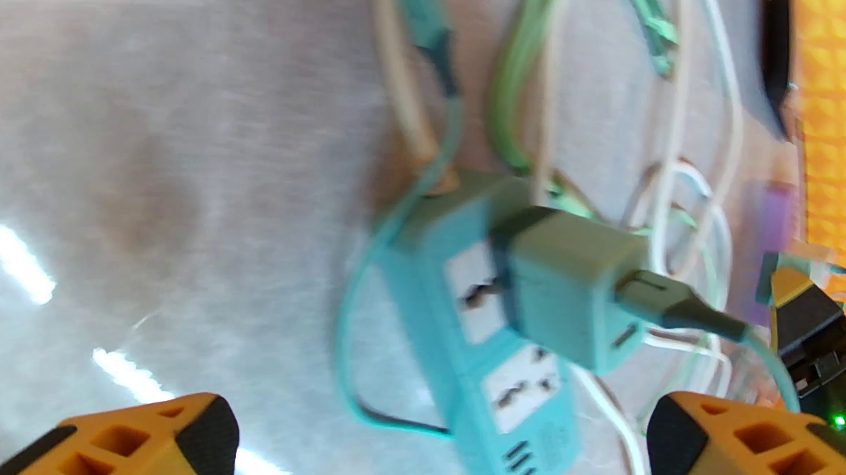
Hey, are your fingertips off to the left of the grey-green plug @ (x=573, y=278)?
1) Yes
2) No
1)
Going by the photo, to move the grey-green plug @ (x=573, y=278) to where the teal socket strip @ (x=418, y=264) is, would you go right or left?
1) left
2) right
1)
